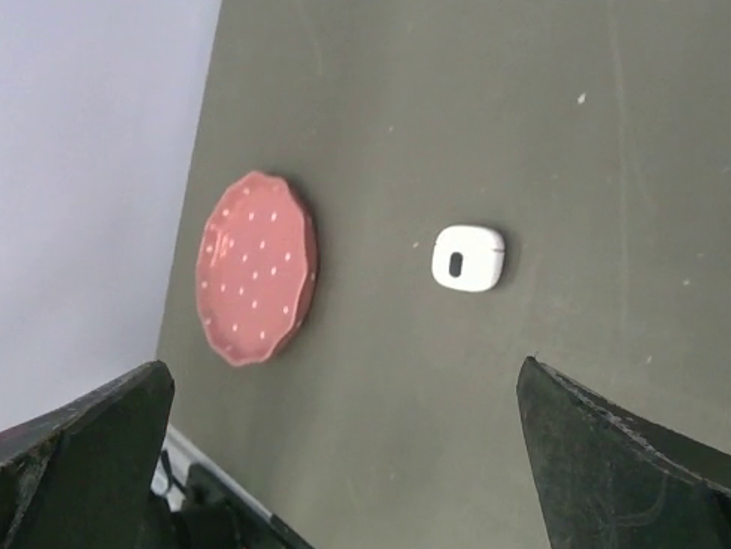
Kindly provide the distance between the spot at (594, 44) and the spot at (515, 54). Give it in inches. approximately 2.3 inches
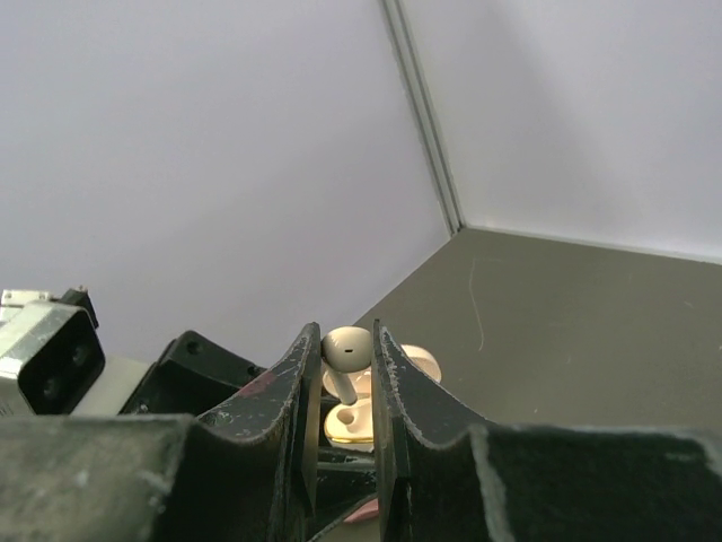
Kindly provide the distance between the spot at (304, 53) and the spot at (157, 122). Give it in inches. approximately 9.9 inches
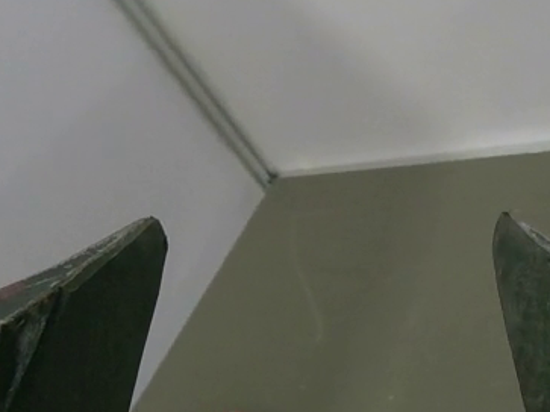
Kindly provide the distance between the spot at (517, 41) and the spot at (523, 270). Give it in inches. approximately 22.7 inches
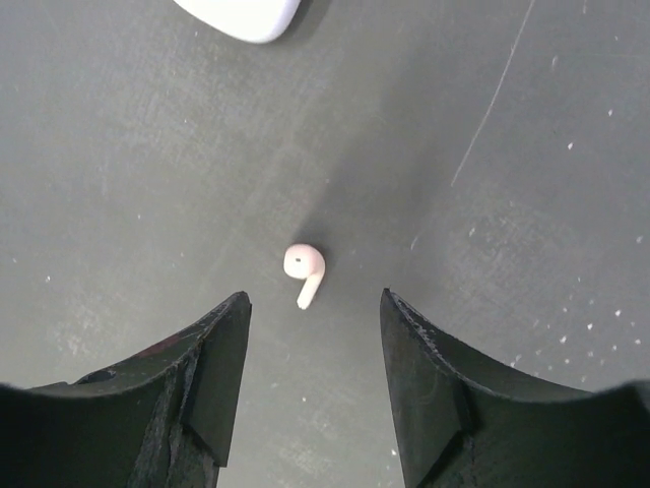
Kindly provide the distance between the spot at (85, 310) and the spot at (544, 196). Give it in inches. approximately 9.3 inches
